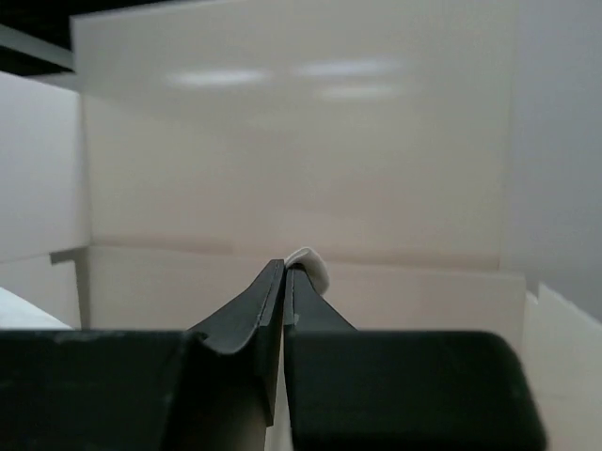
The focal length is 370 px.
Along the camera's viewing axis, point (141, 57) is 0.961m out.
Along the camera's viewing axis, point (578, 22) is 0.738m out.
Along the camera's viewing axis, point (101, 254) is 1.086m out.
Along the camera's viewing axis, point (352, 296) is 0.892m out.
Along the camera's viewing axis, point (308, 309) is 0.096m out.
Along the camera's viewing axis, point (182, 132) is 0.970m out.
